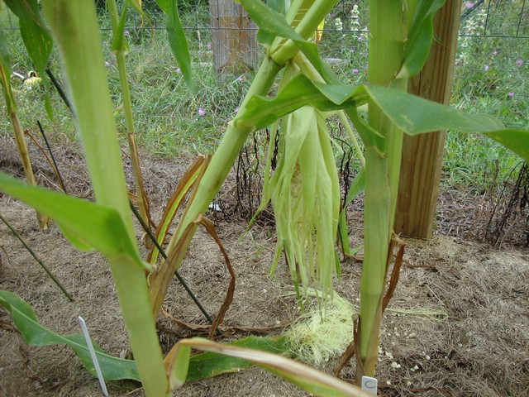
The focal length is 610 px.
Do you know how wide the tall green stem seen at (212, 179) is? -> 2.8cm
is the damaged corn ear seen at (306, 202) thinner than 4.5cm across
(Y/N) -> N
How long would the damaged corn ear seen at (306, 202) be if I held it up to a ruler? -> 30.0cm
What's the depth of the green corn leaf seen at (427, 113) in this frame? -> 62.4cm
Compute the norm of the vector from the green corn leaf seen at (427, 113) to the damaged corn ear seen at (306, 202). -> 30.0cm
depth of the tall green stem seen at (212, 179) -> 86.6cm
